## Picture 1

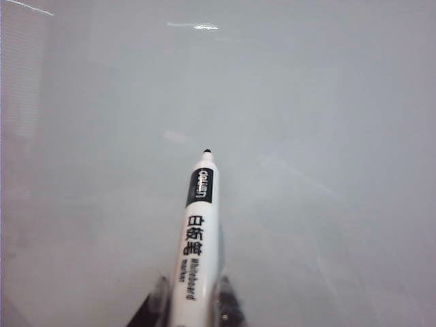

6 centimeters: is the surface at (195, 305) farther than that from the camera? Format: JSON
{"value": true}
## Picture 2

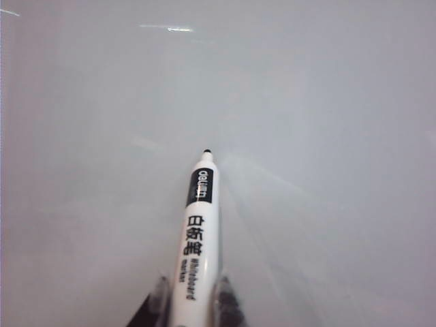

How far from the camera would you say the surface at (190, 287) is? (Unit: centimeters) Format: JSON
{"value_cm": 8.7}
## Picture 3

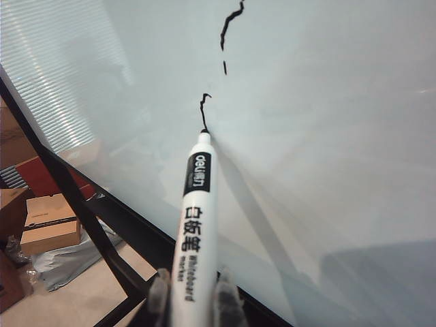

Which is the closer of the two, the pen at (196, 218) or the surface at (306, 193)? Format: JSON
{"value": "pen at (196, 218)"}
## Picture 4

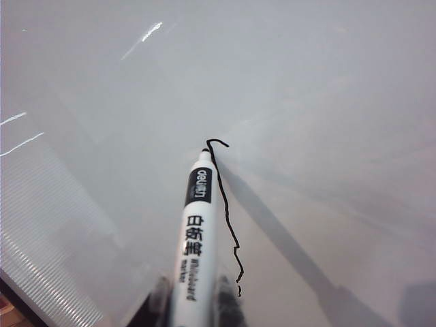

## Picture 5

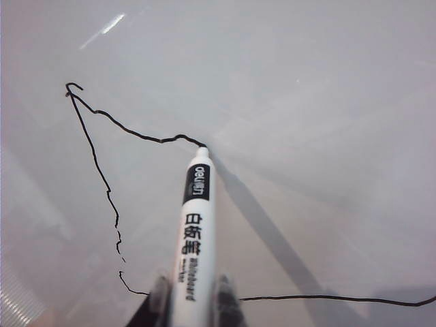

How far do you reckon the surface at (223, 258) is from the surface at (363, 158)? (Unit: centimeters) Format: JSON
{"value_cm": 13.4}
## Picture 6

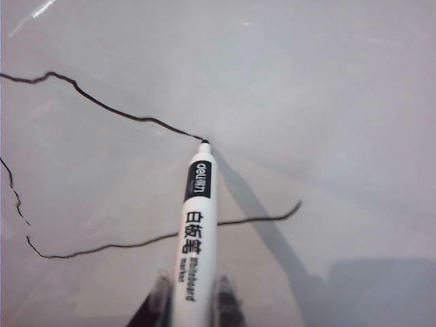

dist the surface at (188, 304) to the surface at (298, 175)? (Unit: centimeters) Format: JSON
{"value_cm": 13.5}
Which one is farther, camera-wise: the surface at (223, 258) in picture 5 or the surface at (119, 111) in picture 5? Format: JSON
{"value": "surface at (223, 258) in picture 5"}
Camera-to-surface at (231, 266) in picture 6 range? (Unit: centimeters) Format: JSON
{"value_cm": 25.7}
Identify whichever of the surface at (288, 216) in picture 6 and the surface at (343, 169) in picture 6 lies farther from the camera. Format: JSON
{"value": "surface at (288, 216) in picture 6"}
